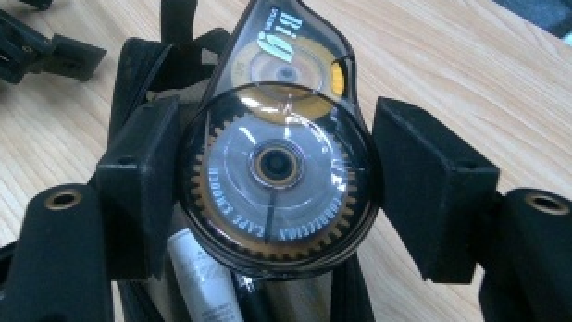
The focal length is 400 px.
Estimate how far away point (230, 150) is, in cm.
8.9
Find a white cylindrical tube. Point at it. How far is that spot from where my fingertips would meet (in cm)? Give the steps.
Where the fingertips would meet: at (267, 133), depth ≈ 11.2 cm
White cylindrical tube: at (202, 274), depth ≈ 17.6 cm
Ahead = object depth - fingertip depth = 17.6 - 11.2 = 6.4 cm
Right of the fingertips ≈ -2.3 cm
Down from the fingertips ≈ 6.6 cm
Straight-line distance = √(ahead² + right² + down²) = √(6.4² + (-2.3)² + 6.6²) = 9.5 cm
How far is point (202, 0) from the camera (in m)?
0.338
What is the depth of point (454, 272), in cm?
7.5
